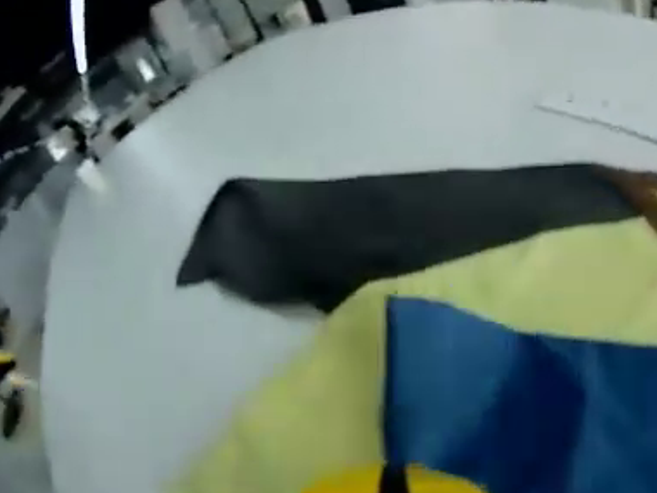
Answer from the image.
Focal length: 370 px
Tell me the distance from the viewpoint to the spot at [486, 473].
about 4.4in
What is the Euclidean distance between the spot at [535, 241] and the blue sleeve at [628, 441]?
about 4.8in
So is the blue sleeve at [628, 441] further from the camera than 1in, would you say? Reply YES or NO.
YES
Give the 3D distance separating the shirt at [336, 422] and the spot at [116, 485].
about 7.1in
